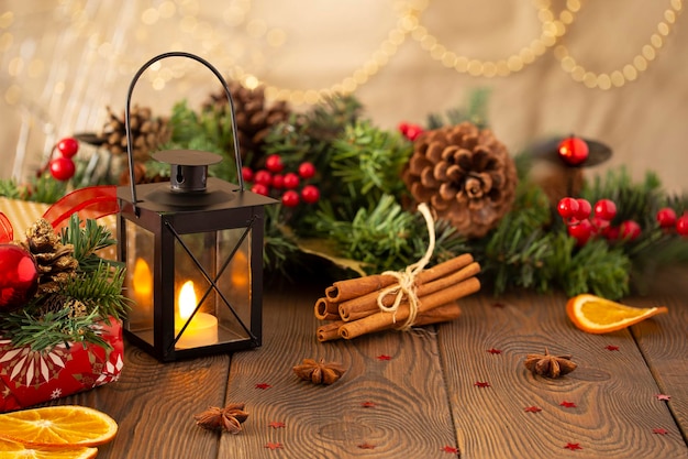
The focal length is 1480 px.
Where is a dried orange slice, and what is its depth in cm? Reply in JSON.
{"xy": [606, 314], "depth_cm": 102.8}
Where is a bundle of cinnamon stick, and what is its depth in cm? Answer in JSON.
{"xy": [367, 291], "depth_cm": 98.4}
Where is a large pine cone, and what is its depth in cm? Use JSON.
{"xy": [463, 177], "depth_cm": 106.9}
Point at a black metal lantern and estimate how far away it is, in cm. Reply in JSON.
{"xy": [190, 252], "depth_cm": 91.2}
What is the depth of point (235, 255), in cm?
93.0
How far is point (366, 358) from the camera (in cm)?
95.1
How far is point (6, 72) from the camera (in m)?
1.36
